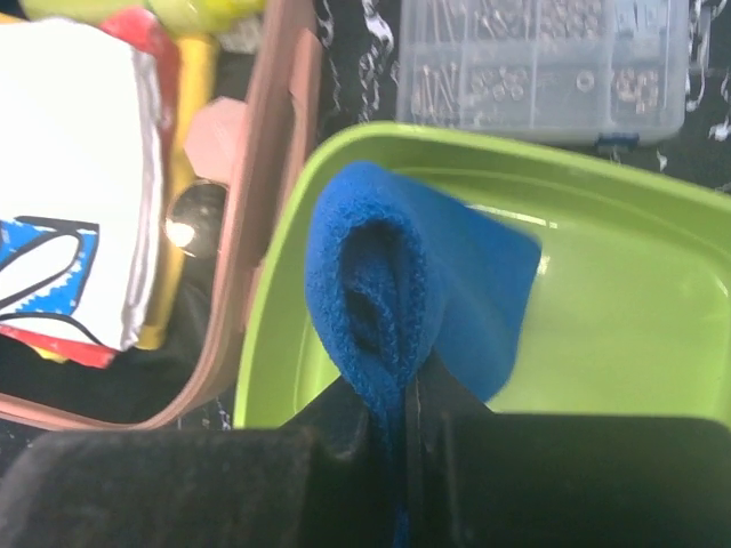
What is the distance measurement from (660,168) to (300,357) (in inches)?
12.46

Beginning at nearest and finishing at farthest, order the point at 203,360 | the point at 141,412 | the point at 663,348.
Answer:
the point at 203,360, the point at 663,348, the point at 141,412

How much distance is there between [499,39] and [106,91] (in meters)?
0.283

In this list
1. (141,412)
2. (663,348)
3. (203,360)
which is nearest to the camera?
(203,360)

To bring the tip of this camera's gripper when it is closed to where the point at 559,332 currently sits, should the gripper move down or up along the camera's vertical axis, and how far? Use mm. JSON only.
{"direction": "down", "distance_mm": 25}

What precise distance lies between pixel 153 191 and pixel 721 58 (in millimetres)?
434

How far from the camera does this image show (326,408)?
0.287ft

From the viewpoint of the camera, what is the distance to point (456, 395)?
0.092 metres

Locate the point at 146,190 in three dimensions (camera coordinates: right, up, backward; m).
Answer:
(-0.158, 0.061, -0.372)

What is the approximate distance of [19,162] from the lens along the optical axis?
0.388 metres

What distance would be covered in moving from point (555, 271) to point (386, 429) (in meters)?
0.324

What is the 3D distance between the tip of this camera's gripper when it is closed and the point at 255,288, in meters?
0.219

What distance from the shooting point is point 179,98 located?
1.298 feet

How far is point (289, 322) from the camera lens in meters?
0.376

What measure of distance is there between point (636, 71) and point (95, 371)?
1.563ft

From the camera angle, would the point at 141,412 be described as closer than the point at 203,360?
No

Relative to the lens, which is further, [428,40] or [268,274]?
[428,40]

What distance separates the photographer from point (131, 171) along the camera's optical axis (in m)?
0.369

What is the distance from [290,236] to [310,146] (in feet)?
0.224

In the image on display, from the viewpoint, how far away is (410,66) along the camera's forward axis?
375mm

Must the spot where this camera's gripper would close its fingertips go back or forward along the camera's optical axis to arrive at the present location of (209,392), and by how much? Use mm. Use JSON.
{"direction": "forward", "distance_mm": 196}

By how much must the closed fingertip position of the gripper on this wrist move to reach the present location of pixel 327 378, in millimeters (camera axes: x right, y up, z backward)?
(-41, -66, -264)

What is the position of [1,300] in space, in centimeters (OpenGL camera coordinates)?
(-26.5, -2.0, -38.1)

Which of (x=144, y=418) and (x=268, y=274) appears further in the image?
(x=144, y=418)

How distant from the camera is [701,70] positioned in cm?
35.0

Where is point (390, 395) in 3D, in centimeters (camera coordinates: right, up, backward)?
(0.4, -2.2, -8.7)

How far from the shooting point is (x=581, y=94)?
342mm
